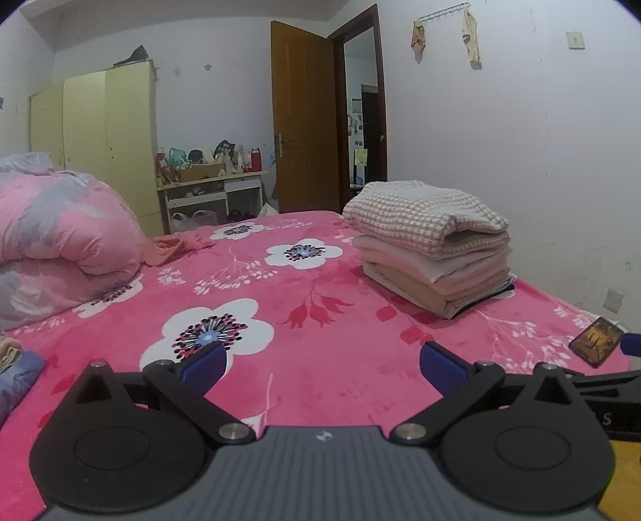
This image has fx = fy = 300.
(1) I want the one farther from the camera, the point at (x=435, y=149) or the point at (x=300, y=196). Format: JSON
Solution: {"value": "point at (x=300, y=196)"}
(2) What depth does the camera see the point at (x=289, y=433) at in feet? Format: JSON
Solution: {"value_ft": 0.2}
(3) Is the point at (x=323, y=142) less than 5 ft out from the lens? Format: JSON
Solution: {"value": false}
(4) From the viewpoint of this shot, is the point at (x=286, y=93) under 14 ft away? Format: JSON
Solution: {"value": true}
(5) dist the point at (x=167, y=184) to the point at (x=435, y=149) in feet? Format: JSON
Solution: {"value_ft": 6.1}
